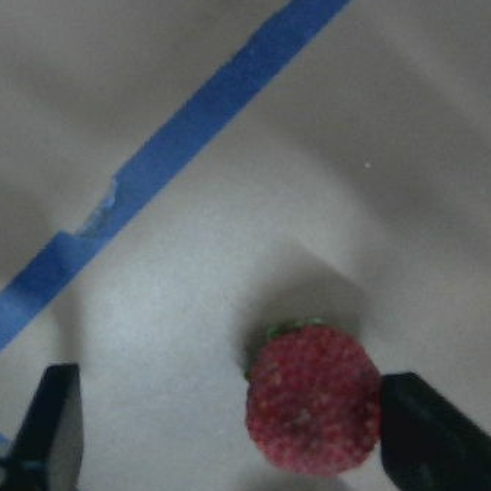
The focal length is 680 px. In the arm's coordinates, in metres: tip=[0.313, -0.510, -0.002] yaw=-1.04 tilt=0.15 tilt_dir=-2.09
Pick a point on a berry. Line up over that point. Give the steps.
Berry: at (313, 391)
Going straight down, the gripper lands at: (230, 393)
Offset right in the image: about 0.015 m
Offset up in the image: about 0.011 m
Image right, in the arm's axes = (cos(yaw), sin(yaw)) = (cos(-1.04), sin(-1.04)) = (0.506, -0.862)
Image up, in the arm's axes = (-sin(yaw), cos(yaw)) = (0.862, 0.506)
Move = offset right * image right + offset up * image up = 0.015 * (0.506, -0.862) + 0.011 * (0.862, 0.506) = (0.017, -0.007) m
Target = tip + move = (0.313, -0.510) + (0.017, -0.007) = (0.330, -0.517) m
Length of the move = sqrt(0.017^2 + (-0.007)^2) = 0.018 m
Lined up already (within 0.02 m)? 0.018 < 0.02, so yes
